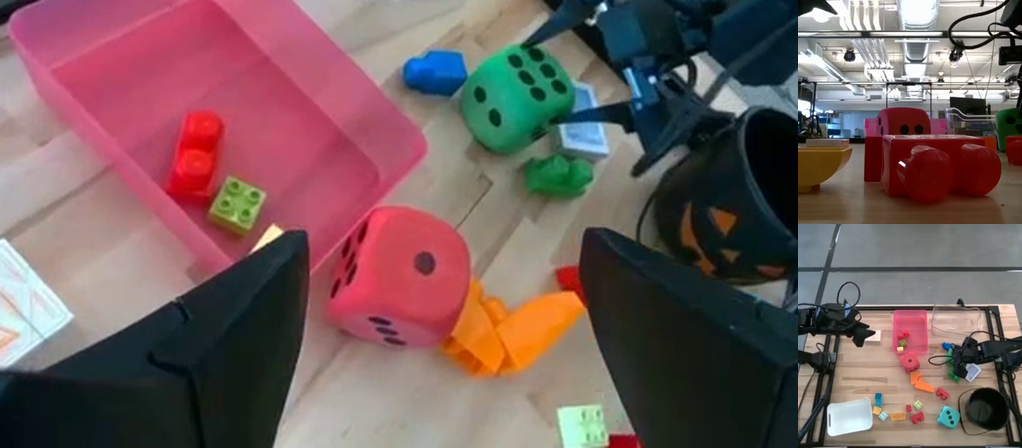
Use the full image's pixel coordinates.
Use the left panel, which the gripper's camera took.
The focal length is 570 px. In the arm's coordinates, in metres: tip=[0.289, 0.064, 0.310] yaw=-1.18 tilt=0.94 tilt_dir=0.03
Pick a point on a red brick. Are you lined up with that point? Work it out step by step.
Red brick: at (198, 154)
Where the gripper would land if lowered straight down: (203, 401)
Gap right in the picture ≈ -0.033 m
Gap up in the picture ≈ 0.158 m
Picture right, in the arm's axes = (cos(yaw), sin(yaw)) = (cos(-1.18), sin(-1.18)) = (0.381, -0.925)
Picture up, in the arm's axes = (-sin(yaw), cos(yaw)) = (0.925, 0.381)
Move = gap right * picture right + gap up * picture up = -0.033 * (0.381, -0.925) + 0.158 * (0.925, 0.381) = (0.134, 0.091) m
Target = tip + move = (0.289, 0.064) + (0.134, 0.091) = (0.423, 0.155) m
Length of the move = sqrt(0.134^2 + 0.091^2) = 0.162 m
Lined up (within 0.02 m)? 0.162 >= 0.02, so no
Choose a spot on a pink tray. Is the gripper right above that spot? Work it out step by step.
Pink tray: at (97, 24)
Where the gripper would land if lowered straight down: (203, 401)
Gap right in the picture ≈ -0.123 m
Gap up in the picture ≈ 0.255 m
Picture right, in the arm's axes = (cos(yaw), sin(yaw)) = (cos(-1.18), sin(-1.18)) = (0.381, -0.925)
Picture up, in the arm's axes = (-sin(yaw), cos(yaw)) = (0.925, 0.381)
Move = gap right * picture right + gap up * picture up = -0.123 * (0.381, -0.925) + 0.255 * (0.925, 0.381) = (0.189, 0.211) m
Target = tip + move = (0.289, 0.064) + (0.189, 0.211) = (0.478, 0.275) m
Length of the move = sqrt(0.189^2 + 0.211^2) = 0.283 m
Lined up (within 0.02 m)? 0.283 >= 0.02, so no
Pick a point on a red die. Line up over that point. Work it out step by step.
Red die: at (397, 275)
Where the gripper would land if lowered straight down: (203, 401)
Gap right in the picture ≈ 0.103 m
Gap up in the picture ≈ 0.077 m
Picture right, in the arm's axes = (cos(yaw), sin(yaw)) = (cos(-1.18), sin(-1.18)) = (0.381, -0.925)
Picture up, in the arm's axes = (-sin(yaw), cos(yaw)) = (0.925, 0.381)
Move = gap right * picture right + gap up * picture up = 0.103 * (0.381, -0.925) + 0.077 * (0.925, 0.381) = (0.110, -0.066) m
Target = tip + move = (0.289, 0.064) + (0.110, -0.066) = (0.399, -0.002) m
Length of the move = sqrt(0.110^2 + (-0.066)^2) = 0.128 m
Lined up to begin with (within 0.02 m)? 0.128 >= 0.02, so no
